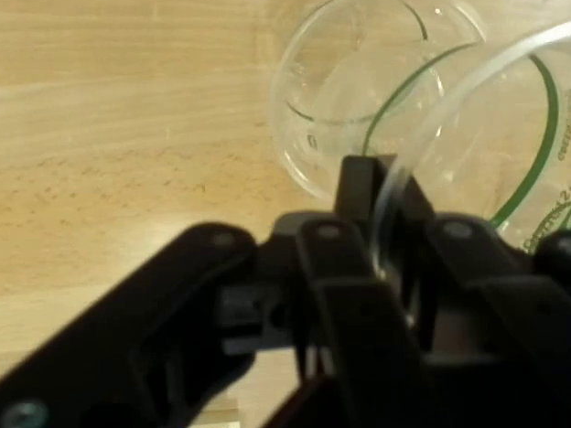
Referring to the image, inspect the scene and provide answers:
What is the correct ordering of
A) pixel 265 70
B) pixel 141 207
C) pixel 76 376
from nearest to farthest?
pixel 76 376, pixel 265 70, pixel 141 207

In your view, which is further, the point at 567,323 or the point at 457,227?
the point at 457,227

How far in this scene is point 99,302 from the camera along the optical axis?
0.104 metres

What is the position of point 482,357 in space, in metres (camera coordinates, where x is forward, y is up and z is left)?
(0.098, -0.020, -0.028)

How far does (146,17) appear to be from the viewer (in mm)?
335

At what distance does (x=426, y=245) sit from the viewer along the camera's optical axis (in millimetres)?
127

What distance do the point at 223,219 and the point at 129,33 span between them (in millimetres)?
123

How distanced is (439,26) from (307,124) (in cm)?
9.1

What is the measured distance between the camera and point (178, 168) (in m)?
0.379

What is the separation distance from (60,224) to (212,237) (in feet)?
0.934

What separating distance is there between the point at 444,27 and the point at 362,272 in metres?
0.294

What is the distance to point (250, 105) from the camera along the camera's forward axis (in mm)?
370

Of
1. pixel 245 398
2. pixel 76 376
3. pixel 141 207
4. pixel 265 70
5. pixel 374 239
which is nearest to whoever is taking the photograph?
pixel 76 376

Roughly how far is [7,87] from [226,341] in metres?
0.267

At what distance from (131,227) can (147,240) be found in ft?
0.044

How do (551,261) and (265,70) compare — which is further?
(265,70)

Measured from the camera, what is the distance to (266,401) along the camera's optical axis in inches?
4.84

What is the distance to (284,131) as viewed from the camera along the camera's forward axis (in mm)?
381

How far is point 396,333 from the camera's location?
0.305 feet

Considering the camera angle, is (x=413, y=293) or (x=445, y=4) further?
(x=445, y=4)

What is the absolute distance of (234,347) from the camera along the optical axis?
0.124 m

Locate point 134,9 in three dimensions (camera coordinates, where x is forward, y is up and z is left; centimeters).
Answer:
(33.1, 10.3, 7.6)

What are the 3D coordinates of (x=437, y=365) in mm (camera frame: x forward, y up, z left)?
(94, -21, -21)
